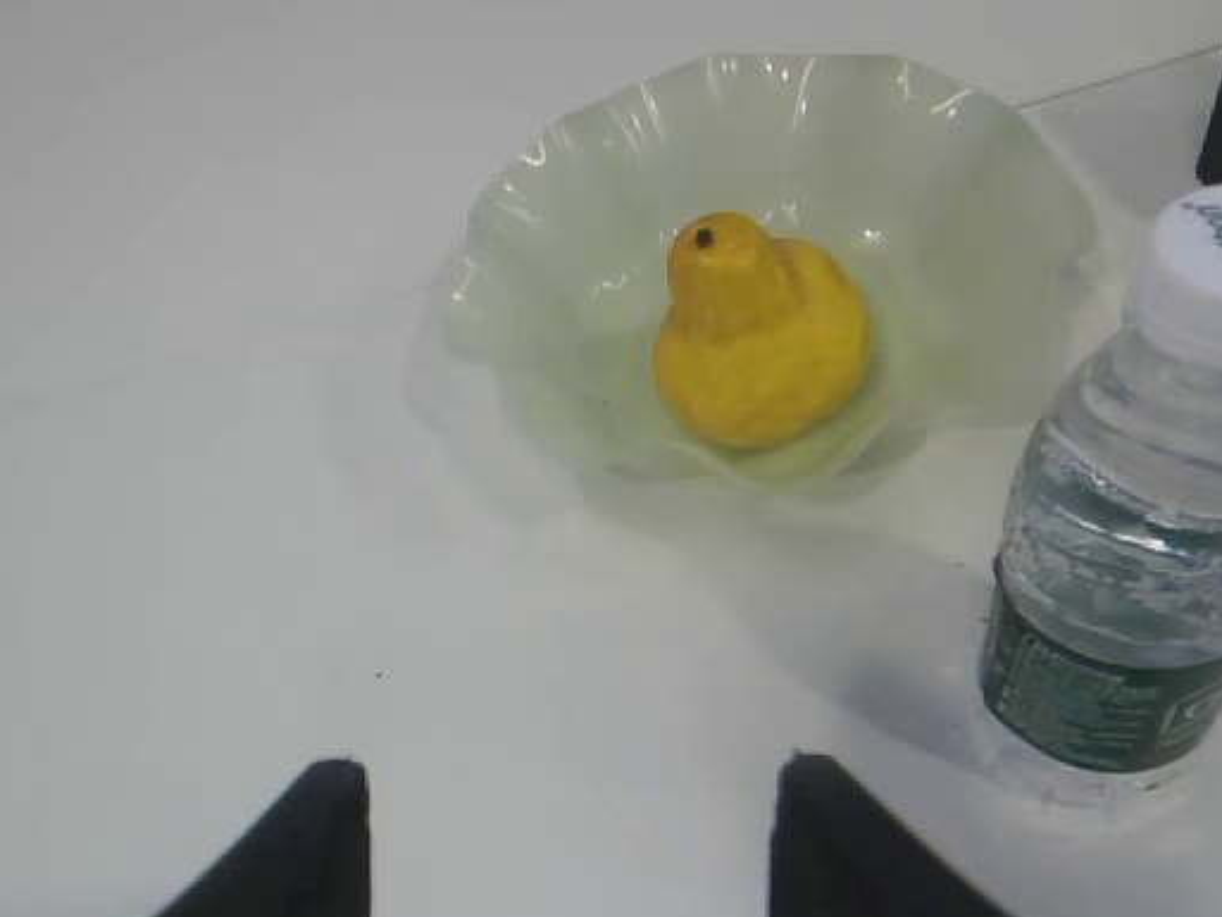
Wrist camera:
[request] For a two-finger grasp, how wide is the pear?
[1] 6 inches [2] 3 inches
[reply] 2
